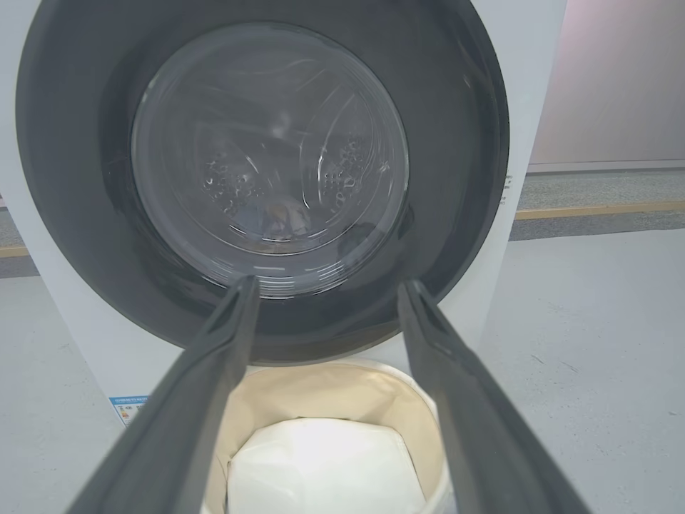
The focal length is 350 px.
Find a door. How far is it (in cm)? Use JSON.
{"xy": [262, 149], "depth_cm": 38.1}
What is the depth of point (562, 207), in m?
1.211
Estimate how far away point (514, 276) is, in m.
1.015
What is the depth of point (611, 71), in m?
1.331
